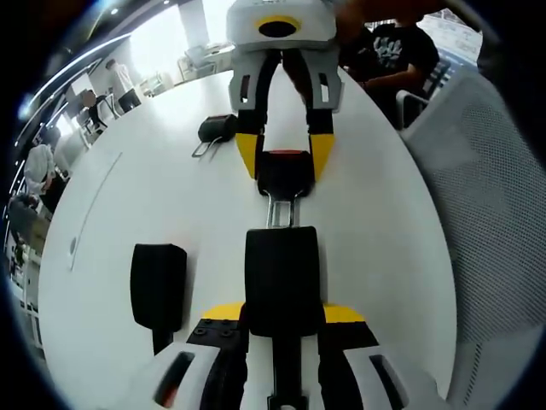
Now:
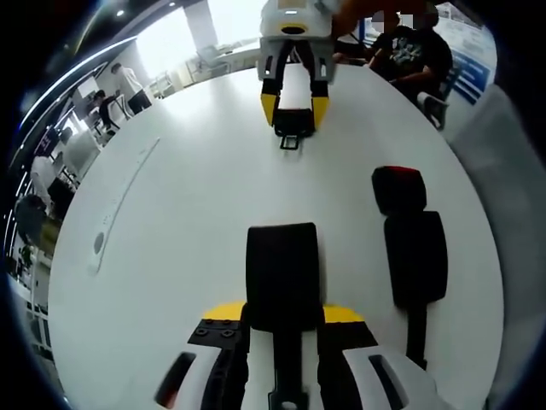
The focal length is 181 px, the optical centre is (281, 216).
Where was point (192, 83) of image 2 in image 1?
[182, 81]
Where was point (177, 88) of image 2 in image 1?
[167, 86]
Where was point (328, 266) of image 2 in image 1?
[194, 279]
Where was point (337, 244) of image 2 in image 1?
[205, 259]
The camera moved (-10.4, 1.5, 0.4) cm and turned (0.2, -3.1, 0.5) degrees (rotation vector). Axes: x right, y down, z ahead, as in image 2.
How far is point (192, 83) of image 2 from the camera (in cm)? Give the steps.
Match in image 1: (182, 81)
Lens distortion: too large to triangulate
Estimated depth ~ 291.5 cm
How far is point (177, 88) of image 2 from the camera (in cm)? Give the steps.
Match in image 1: (167, 86)
Lens distortion: too large to triangulate
Estimated depth ~ 279.3 cm
